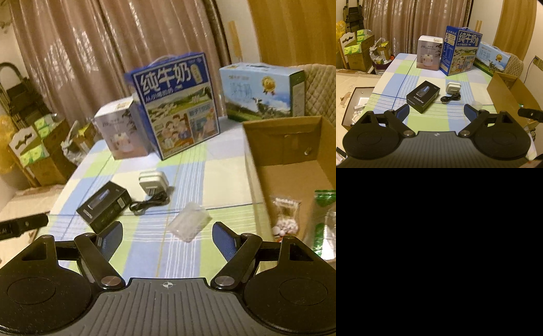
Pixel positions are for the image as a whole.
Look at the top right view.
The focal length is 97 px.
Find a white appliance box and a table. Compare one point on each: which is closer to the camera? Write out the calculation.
White appliance box: pixel (429, 53), depth ≈ 52.5 cm
Table: pixel (456, 122), depth ≈ 33.8 cm
Compare the depths: 33.8 < 52.5
Answer: table
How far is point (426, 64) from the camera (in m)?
0.573
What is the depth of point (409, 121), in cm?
31.4
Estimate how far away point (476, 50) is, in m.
0.576
